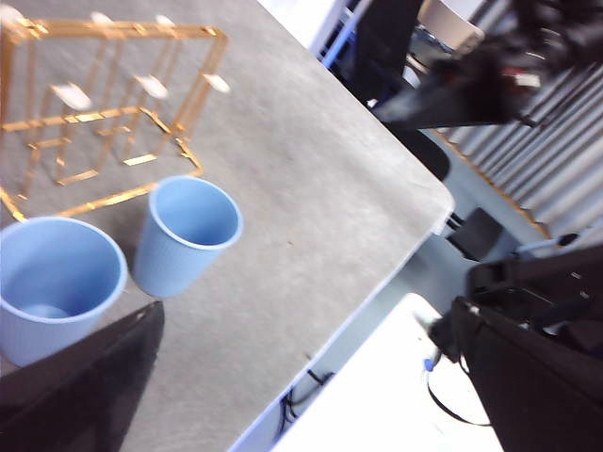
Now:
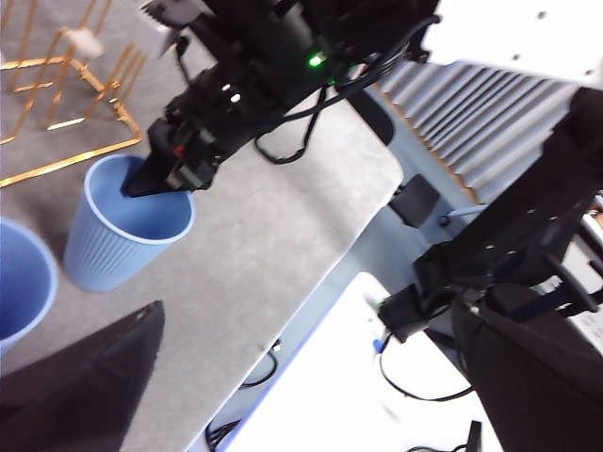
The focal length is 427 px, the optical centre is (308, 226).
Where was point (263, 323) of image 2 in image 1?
[310, 334]
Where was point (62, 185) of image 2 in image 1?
[136, 210]
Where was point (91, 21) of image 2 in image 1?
[160, 76]
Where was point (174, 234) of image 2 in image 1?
[224, 240]
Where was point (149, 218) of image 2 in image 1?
[202, 228]
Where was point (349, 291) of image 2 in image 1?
[397, 310]
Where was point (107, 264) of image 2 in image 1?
[169, 268]
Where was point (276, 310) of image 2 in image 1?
[323, 323]
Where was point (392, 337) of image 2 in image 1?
[442, 356]
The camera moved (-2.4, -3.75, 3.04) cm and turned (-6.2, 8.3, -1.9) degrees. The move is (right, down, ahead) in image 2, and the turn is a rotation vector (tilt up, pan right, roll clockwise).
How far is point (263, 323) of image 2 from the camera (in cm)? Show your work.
Same point in image 1: (310, 334)
Lens distortion: small
Without the rotation = (310, 334) rotated by (6.2, -8.3, 1.9) degrees = (246, 286)
Disparity in y = 286 - 323 = -37 px
Pixels from centre = 286 - 226 = 60 px
Depth = (focal length × move down - pixels from centre × move ahead) / disparity = (427 × (-3.75) - 60 × 3.04) / (-37) = (-1601.25 - 182.4) / (-37) = -1783.65 / (-37) = 48.2 cm
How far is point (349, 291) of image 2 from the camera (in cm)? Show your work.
Same point in image 1: (397, 310)
Lens distortion: small
Without the rotation = (397, 310) rotated by (6.2, -8.3, 1.9) degrees = (331, 263)
Disparity in y = 263 - 291 = -28 px
Pixels from centre = 263 - 226 = 37 px
Depth = (focal length × move down - pixels from centre × move ahead) / disparity = (427 × (-3.75) - 37 × 3.04) / (-28) = (-1601.25 - 112.48) / (-28) = -1713.73 / (-28) = 61.2 cm
